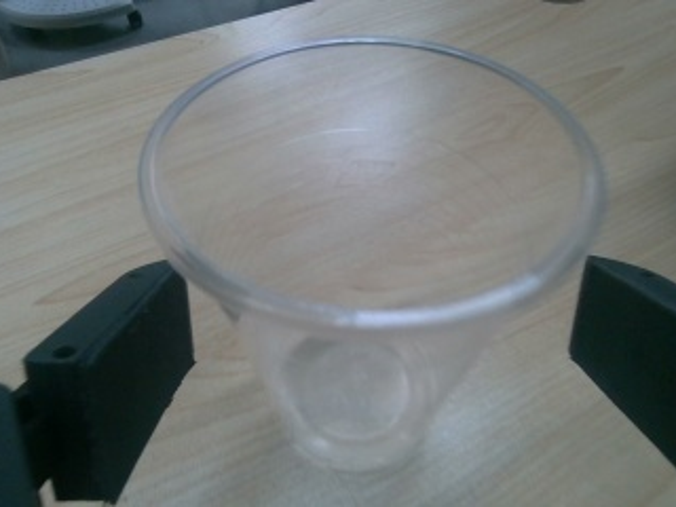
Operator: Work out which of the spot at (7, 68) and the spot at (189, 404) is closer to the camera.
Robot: The spot at (189, 404).
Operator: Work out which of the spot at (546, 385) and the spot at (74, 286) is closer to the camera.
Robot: The spot at (546, 385).
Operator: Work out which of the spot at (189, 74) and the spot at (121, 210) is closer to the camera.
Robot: The spot at (121, 210).
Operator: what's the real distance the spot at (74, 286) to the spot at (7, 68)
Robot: Roughly 66.4 inches.
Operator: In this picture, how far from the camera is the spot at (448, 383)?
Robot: Roughly 5.7 inches.
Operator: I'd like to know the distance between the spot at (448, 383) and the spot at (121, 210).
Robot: Roughly 6.0 inches.
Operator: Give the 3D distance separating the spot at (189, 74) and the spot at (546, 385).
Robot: Roughly 9.9 inches.
